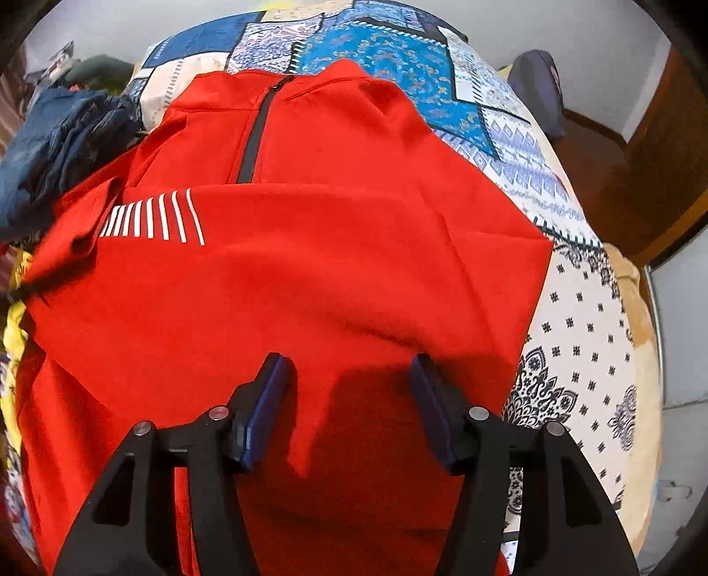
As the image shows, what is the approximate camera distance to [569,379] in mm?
118

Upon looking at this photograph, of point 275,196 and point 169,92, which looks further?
point 169,92

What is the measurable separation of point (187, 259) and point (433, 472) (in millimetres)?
163

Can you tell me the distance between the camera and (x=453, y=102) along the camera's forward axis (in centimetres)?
26.2

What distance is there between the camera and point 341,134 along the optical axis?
0.173 meters

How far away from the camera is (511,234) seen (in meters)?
0.151

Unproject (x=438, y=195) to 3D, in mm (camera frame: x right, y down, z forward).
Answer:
(63, -66, 165)

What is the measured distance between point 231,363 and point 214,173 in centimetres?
13.9

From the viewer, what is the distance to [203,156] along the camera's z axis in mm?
177

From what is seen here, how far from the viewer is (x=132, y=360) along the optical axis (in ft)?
0.352

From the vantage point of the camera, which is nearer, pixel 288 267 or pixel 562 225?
pixel 288 267

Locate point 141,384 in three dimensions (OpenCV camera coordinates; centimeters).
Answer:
(-10.3, 4.6, 10.3)

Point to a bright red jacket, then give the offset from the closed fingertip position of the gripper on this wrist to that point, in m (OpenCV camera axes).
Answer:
(310, 249), offset (-0.017, -0.058, 0.000)

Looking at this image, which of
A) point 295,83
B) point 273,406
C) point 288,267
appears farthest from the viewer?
point 295,83

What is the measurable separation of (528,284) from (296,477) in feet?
0.524

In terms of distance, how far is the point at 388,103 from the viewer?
180mm

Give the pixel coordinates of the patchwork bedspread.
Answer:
(576, 336)

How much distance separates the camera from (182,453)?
58 millimetres

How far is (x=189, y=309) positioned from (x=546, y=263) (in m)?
0.212
